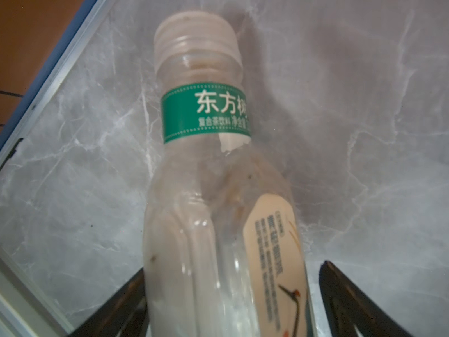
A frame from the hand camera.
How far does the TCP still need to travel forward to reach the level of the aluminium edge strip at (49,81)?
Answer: Something like 3.2 inches.
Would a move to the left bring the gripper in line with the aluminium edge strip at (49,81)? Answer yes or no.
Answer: Yes.
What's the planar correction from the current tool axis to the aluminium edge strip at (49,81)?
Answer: You'd move 5.1 inches left and 3.1 inches up.
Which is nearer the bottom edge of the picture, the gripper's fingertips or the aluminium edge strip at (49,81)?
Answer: The gripper's fingertips are nearer the bottom of the picture than the aluminium edge strip at (49,81).
